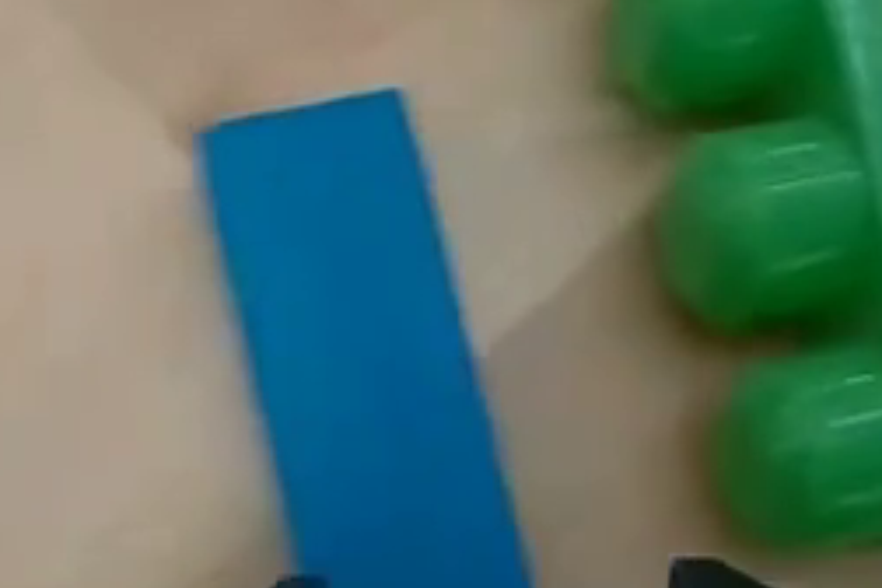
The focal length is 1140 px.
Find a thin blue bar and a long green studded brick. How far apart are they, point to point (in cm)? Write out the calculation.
Thin blue bar: at (379, 512), depth ~ 14.8 cm
Long green studded brick: at (852, 187), depth ~ 14.4 cm
Offset across the image ~ 7.3 cm
Depth offset = 14.8 - 14.4 = 0.4 cm
Distance = sqrt(offset across the image**2 + depth offset**2) = sqrt(7.3**2 + 0.4**2) = 7.3 cm
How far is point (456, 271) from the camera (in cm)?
16.8
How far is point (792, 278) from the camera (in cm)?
14.6
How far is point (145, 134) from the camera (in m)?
0.166
